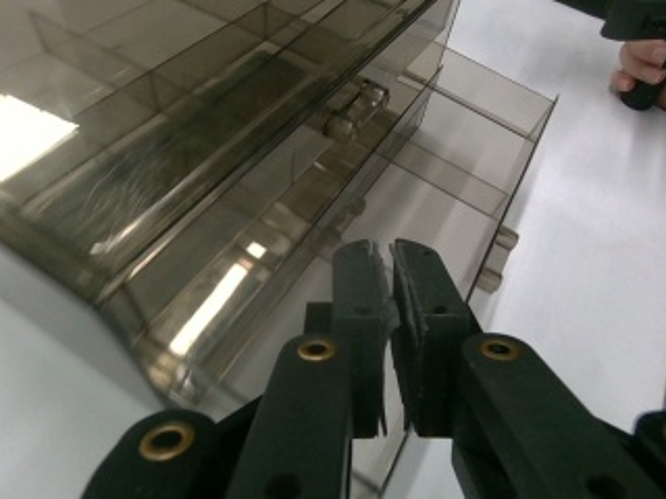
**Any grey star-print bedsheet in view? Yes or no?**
no

**How much distance separates the camera from the open drawer at (460,156)?**
293 mm

**Work out how far the box at (157,134) is from the camera's viewpoint.**
130 mm

